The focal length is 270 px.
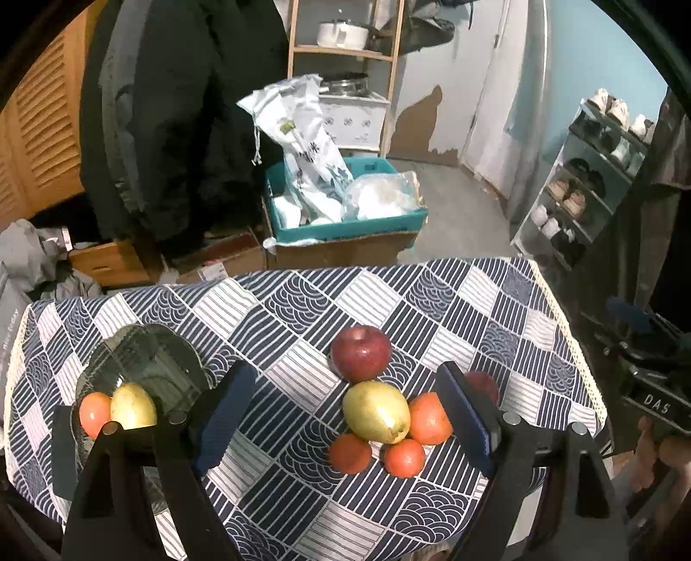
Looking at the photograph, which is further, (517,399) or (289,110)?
(289,110)

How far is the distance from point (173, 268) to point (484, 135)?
1.953 meters

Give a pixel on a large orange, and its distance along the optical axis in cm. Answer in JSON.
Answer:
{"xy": [429, 417], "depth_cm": 25.2}

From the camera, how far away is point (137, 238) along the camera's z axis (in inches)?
24.67

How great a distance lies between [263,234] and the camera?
0.731 m

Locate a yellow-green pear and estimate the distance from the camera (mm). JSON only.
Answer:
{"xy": [375, 411], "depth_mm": 243}

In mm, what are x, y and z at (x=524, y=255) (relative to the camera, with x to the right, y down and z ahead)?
(920, -182, 1118)

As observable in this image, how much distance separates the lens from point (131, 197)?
1.396 feet

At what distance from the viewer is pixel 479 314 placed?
16.05 inches

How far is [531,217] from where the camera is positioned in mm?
998

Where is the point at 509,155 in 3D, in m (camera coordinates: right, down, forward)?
(1.075, -0.880, 1.308)

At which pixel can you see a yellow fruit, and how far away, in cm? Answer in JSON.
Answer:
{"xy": [132, 408], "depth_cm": 20.5}

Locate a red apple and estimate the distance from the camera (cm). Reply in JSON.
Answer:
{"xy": [360, 353], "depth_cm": 28.0}

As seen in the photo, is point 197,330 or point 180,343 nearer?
point 180,343

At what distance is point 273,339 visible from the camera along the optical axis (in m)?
0.324

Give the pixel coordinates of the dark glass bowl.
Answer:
(146, 358)

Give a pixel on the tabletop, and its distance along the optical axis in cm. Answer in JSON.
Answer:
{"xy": [281, 311], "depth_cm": 35.3}

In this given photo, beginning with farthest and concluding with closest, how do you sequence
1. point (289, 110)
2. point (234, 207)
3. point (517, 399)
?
point (234, 207) > point (289, 110) > point (517, 399)

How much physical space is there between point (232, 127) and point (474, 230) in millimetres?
1182

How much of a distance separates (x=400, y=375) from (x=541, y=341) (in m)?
0.288

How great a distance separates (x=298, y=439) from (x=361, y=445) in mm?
71

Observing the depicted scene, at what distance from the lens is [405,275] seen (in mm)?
408

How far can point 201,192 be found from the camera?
0.545m
